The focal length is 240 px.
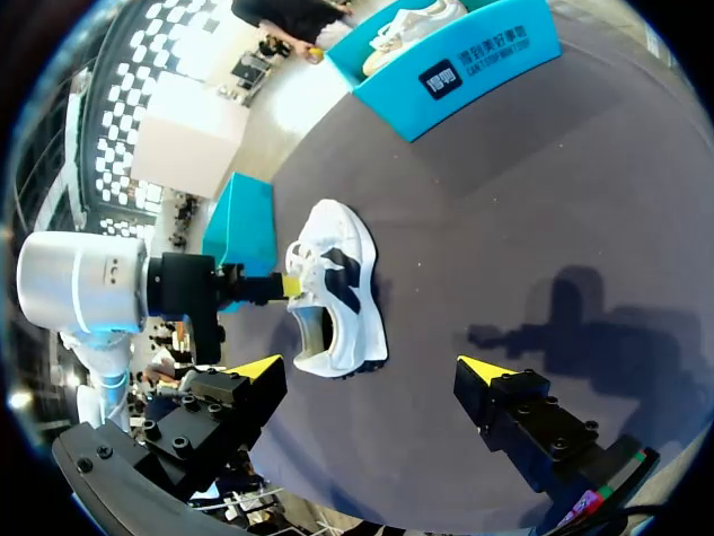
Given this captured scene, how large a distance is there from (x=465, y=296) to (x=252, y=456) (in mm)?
968

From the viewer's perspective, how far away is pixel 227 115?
431.4 centimetres

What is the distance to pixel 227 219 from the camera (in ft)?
2.49

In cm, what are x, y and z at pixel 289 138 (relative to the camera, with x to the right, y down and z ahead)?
(-92.1, -172.5, 274.1)

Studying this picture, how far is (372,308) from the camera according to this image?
0.34 m

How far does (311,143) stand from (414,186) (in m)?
0.39

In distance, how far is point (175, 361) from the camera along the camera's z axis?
364.8 centimetres

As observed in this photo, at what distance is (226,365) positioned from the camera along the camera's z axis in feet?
2.71

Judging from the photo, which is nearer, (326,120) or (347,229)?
(347,229)

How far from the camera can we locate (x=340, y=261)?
335 mm

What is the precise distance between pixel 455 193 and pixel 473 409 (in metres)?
0.28

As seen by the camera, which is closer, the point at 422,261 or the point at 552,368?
the point at 552,368

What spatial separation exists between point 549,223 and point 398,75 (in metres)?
0.27

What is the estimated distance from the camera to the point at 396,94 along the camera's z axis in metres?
0.26

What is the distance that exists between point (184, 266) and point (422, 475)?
1.347ft

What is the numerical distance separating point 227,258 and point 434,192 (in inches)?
18.14

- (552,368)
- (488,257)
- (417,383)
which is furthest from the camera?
(417,383)

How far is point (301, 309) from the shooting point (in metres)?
0.33

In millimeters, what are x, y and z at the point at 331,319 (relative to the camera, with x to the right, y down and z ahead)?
(-40, 79, 355)

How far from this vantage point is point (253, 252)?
539 mm

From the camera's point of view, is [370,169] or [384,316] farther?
[370,169]

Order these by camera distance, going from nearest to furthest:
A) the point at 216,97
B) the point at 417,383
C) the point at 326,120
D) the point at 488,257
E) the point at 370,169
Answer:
the point at 488,257 < the point at 417,383 < the point at 370,169 < the point at 326,120 < the point at 216,97

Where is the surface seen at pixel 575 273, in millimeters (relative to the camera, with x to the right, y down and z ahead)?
(231, 4, 172)
